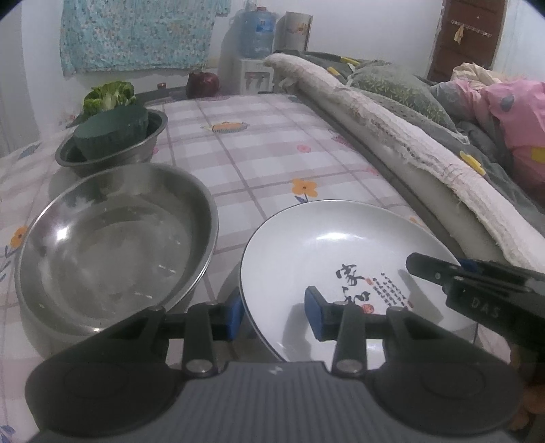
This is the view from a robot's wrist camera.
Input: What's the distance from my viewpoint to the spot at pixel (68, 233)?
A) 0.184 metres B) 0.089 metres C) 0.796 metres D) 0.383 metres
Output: A)
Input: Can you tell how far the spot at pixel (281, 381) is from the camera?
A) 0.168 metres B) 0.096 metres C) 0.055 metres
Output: C)
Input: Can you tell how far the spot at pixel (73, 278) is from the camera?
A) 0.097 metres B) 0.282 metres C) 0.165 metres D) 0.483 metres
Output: C)
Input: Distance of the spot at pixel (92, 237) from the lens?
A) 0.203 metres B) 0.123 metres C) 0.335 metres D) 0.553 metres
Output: A)
